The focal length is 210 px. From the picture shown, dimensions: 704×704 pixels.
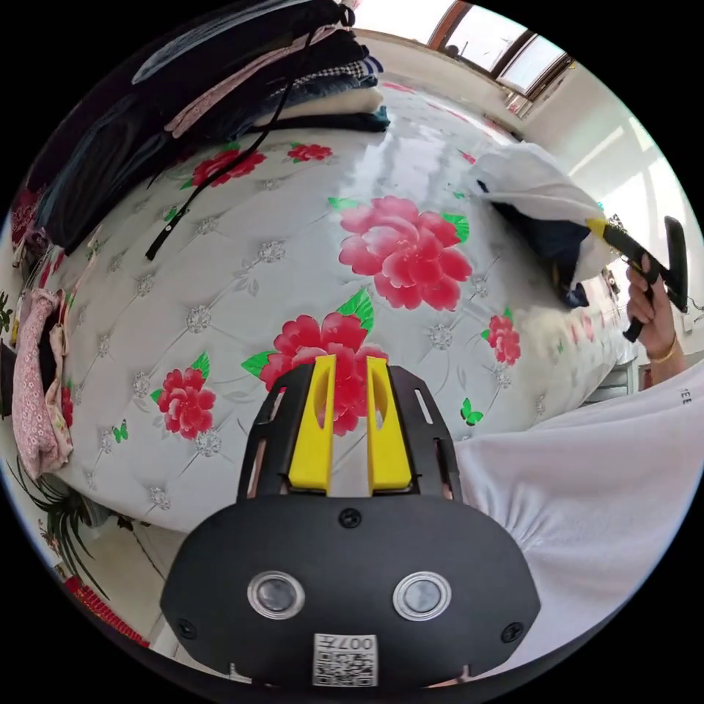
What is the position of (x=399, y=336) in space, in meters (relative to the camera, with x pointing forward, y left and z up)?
(0.322, -0.070, 0.035)

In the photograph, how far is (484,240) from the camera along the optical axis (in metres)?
0.40

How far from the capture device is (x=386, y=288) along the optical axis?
33.0 cm

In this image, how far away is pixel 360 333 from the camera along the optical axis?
31.2cm

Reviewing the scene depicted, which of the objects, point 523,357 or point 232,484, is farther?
point 523,357

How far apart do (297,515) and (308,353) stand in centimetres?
25.8

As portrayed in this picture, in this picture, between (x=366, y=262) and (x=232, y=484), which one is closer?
(x=232, y=484)

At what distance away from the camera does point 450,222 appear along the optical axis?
1.278ft

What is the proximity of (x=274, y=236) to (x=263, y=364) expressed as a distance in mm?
226

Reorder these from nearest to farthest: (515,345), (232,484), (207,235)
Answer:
1. (232,484)
2. (207,235)
3. (515,345)

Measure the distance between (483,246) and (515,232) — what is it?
237 millimetres

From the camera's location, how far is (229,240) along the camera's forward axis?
29.7cm

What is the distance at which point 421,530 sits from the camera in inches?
1.69

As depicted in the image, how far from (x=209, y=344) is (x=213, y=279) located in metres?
0.11

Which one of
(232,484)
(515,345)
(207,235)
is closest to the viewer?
(232,484)

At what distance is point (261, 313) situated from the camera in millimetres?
291

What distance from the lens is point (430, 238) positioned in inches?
14.42

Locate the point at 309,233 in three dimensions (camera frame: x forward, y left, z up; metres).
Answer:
(0.324, 0.082, 0.222)

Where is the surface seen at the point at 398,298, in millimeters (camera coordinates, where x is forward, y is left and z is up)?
(331, -72, 99)

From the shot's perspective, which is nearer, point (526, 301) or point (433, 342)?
point (433, 342)

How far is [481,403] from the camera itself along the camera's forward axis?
1.070 feet

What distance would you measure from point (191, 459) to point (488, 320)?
582 mm

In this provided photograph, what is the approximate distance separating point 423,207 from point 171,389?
61.3 centimetres
